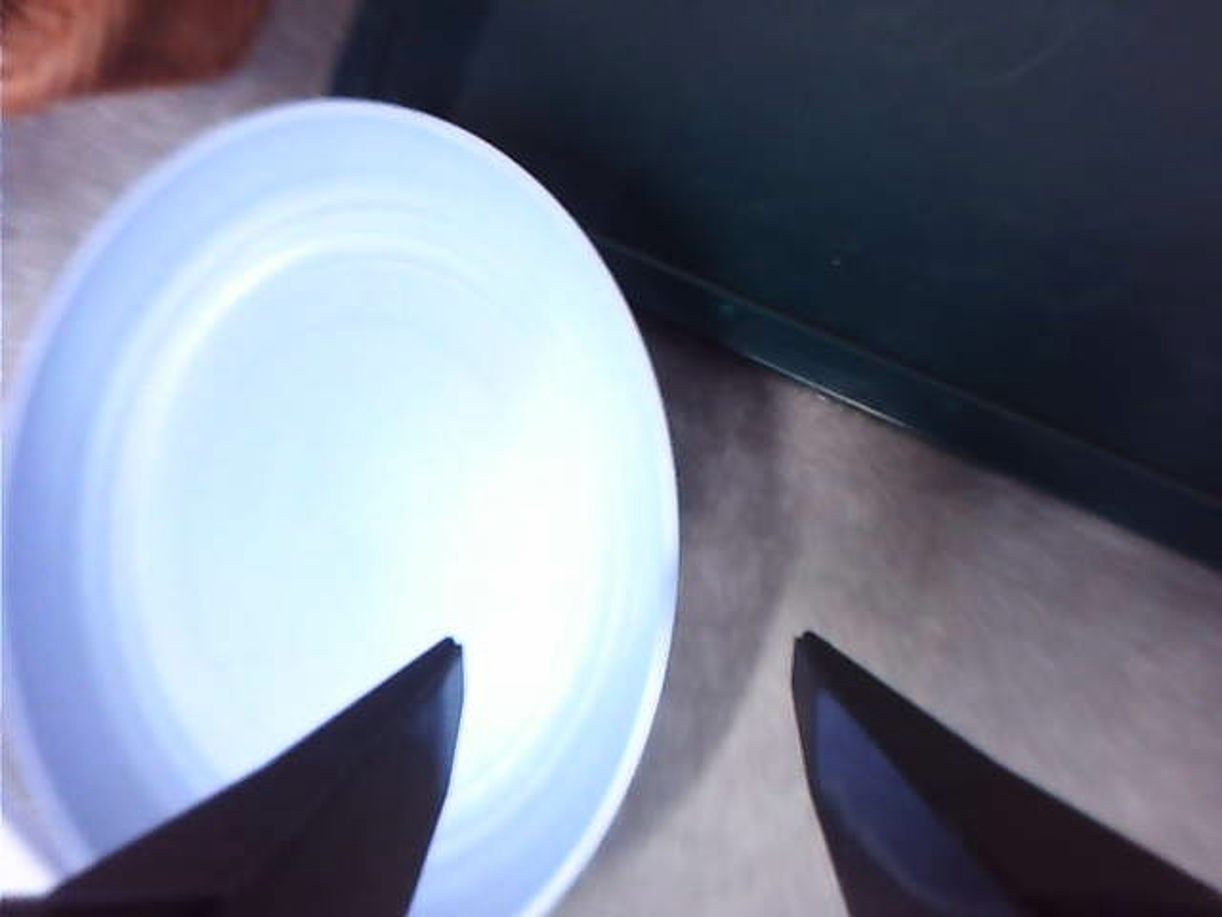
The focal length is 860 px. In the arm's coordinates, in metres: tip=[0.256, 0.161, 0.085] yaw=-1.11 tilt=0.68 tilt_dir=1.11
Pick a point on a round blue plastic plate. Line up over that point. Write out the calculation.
Round blue plastic plate: at (289, 478)
Going straight down, the gripper lands at: (758, 640)
Error right in the image ≈ -0.124 m
Error up in the image ≈ 0.038 m
Image right, in the arm's axes = (cos(yaw), sin(yaw)) = (cos(-1.11), sin(-1.11)) = (0.445, -0.896)
Image up, in the arm's axes = (-sin(yaw), cos(yaw)) = (0.896, 0.445)
Move = error right · image right + error up · image up = -0.124 · (0.445, -0.896) + 0.038 · (0.896, 0.445) = (-0.021, 0.128) m
Target = tip + move = (0.256, 0.161) + (-0.021, 0.128) = (0.235, 0.289) m
Length of the move = √((-0.021)² + 0.128²) = 0.130 m
Lined up before the move (within 0.02 m)? 0.130 ≥ 0.02, so no
